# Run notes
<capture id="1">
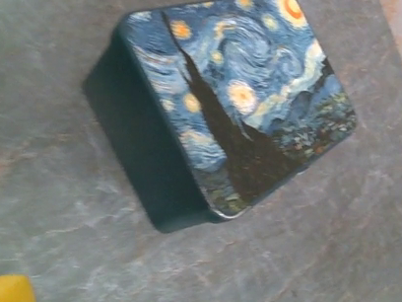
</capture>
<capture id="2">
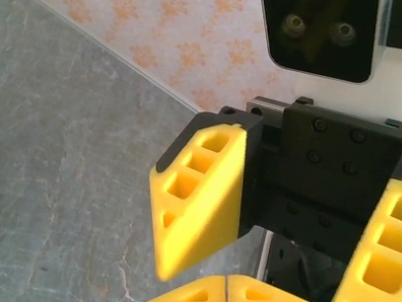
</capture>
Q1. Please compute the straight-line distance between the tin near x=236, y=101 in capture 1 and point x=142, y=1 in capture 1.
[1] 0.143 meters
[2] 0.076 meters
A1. 1

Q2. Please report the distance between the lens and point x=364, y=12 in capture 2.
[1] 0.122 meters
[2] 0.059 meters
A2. 1

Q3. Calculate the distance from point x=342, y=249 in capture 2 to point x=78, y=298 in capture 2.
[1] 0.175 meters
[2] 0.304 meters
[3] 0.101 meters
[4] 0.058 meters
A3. 2

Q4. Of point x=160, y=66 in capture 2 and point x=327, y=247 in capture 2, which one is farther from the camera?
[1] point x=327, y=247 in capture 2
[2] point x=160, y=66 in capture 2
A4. 2

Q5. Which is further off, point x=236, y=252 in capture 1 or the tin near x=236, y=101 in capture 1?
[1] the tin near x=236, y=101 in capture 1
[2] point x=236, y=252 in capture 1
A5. 2

